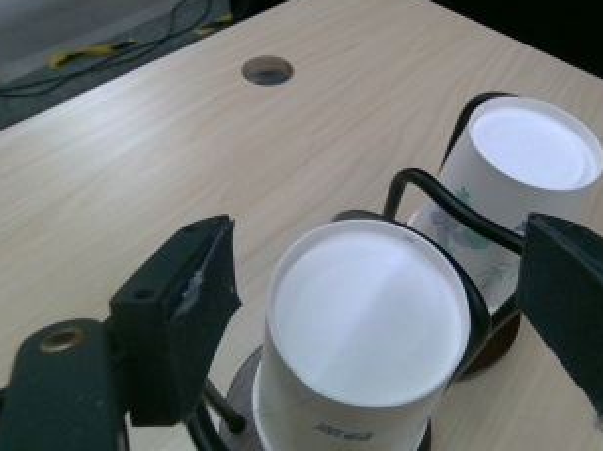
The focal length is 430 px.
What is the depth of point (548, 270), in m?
0.086
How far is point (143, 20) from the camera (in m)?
1.706
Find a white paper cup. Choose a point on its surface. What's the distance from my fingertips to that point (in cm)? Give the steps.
Where the fingertips would meet: pixel (373, 242), depth ≈ 11.4 cm
White paper cup: pixel (366, 337), depth ≈ 11.9 cm
Forward = object depth - fingertip depth = 11.9 - 11.4 = 0.5 cm
Right of the fingertips ≈ -0.1 cm
Down from the fingertips ≈ 2.7 cm
Straight-line distance = √(forward² + right² + down²) = √(0.5² + (-0.1)² + 2.7²) = 2.7 cm
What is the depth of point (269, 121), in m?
0.370
